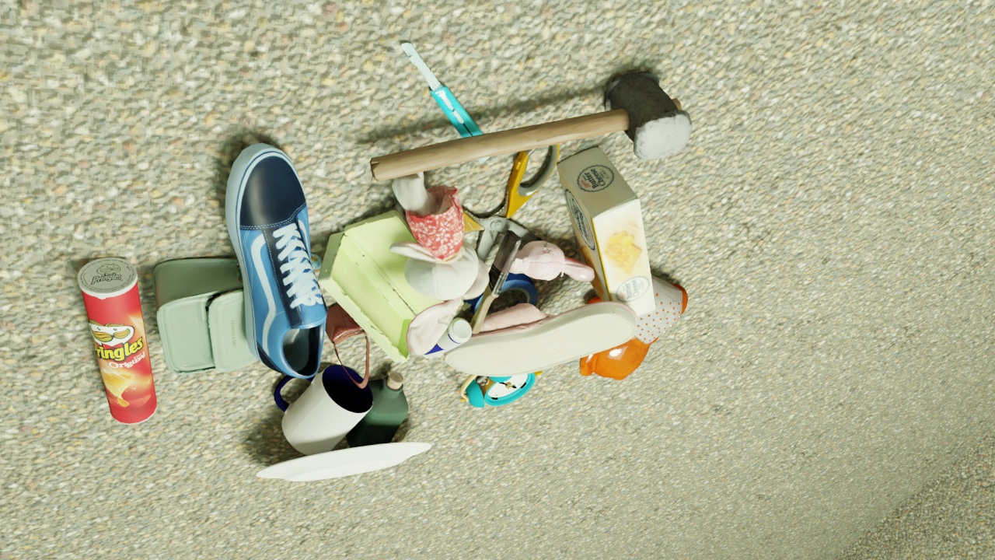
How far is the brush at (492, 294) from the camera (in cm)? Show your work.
Opposite edges: (514, 234), (472, 334)
Actual size across the view: about 13.1 cm
Size in the image = sqrt((514 - 472)^2 + (334 - 234)^2) = 108 px
Focal length: about 710 px
Distance = focal length * actual size / size in the image = 710 * 13.1 / 108 = 86.1 cm
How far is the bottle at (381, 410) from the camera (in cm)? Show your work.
Opposite edges: (394, 370), (361, 446)
Actual size across the view: about 11.4 cm
Size in the image = sqrt((394 - 361)^2 + (446 - 370)^2) = 83 px
Distance = focal length * actual size / size in the image = 710 * 11.4 / 83 = 97.5 cm
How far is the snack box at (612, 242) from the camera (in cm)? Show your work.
Opposite edges: (590, 148), (639, 316)
Actual size across the view: about 21.1 cm
Size in the image = sqrt((639 - 590)^2 + (316 - 148)^2) = 175 px
Distance = focal length * actual size / size in the image = 710 * 21.1 / 175 = 85.6 cm
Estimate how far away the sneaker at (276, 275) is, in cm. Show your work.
Opposite edges: (255, 143), (295, 377)
Actual size across the view: about 23.4 cm
Size in the image = sqrt((295 - 255)^2 + (377 - 143)^2) = 237 px
Distance = focal length * actual size / size in the image = 710 * 23.4 / 237 = 70.1 cm
